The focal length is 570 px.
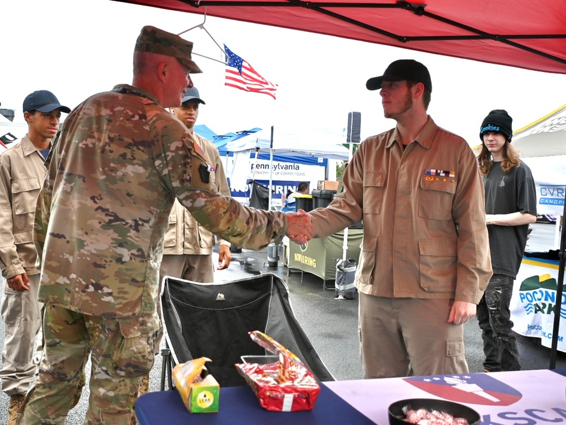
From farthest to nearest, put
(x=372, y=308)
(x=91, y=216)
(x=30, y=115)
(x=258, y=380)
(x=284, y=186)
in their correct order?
(x=284, y=186), (x=30, y=115), (x=372, y=308), (x=91, y=216), (x=258, y=380)

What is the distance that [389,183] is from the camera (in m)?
2.87

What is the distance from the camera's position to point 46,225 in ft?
8.15

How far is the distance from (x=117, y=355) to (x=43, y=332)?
14.7 inches

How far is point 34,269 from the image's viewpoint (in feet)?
11.5

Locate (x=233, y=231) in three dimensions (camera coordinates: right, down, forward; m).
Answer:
(-0.21, 0.08, 2.36)

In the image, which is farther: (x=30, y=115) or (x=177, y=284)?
(x=30, y=115)

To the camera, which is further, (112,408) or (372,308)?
(372,308)

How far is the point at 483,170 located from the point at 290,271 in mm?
6167

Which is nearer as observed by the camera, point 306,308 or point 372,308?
point 372,308

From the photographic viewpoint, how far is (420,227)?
275 centimetres

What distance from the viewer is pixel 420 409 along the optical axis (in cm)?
157

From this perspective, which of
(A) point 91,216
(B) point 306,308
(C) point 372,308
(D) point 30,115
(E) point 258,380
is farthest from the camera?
(B) point 306,308

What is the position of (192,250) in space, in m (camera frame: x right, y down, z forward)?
(-0.63, 0.26, 3.99)

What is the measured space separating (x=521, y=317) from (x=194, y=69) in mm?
4954

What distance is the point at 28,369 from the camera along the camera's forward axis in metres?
3.47

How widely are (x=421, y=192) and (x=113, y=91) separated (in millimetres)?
1491

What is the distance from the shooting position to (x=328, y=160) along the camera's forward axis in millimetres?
17464

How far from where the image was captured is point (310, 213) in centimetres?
297

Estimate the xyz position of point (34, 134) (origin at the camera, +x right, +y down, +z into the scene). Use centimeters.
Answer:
(-156, -49, 358)

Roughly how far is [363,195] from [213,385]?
1676mm

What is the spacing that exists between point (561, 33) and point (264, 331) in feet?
8.56

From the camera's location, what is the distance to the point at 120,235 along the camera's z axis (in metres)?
2.18
